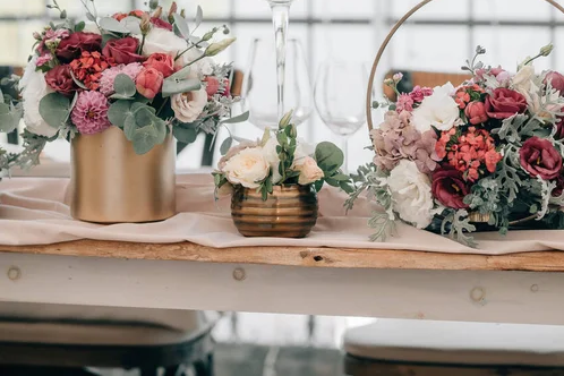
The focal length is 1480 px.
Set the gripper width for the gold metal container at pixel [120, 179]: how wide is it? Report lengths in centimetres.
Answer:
12
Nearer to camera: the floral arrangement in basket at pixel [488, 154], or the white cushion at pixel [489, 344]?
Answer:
floral arrangement in basket
